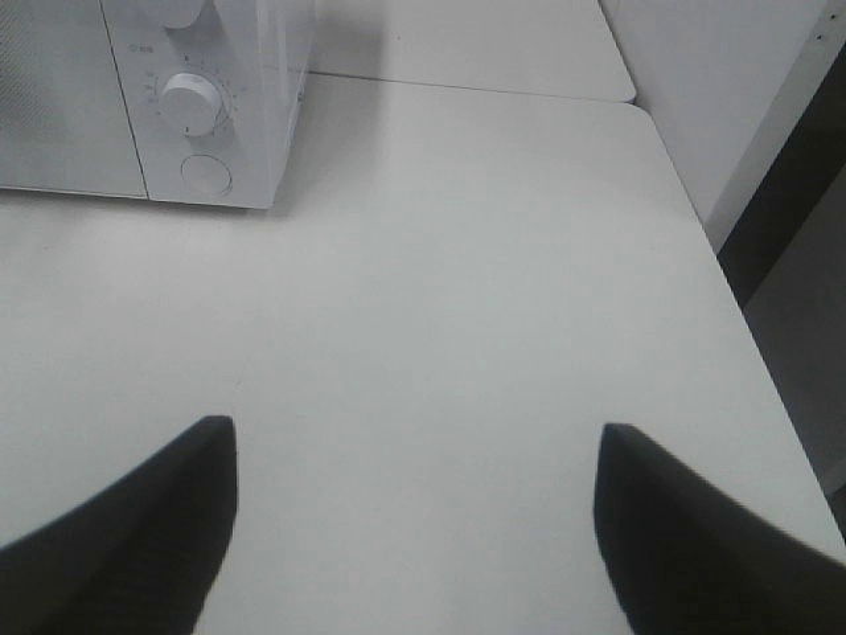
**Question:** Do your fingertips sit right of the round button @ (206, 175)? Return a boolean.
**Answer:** True

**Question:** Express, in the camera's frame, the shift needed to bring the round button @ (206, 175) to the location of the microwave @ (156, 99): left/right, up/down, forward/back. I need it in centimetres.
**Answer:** left 1.7, up 4.1, back 4.7

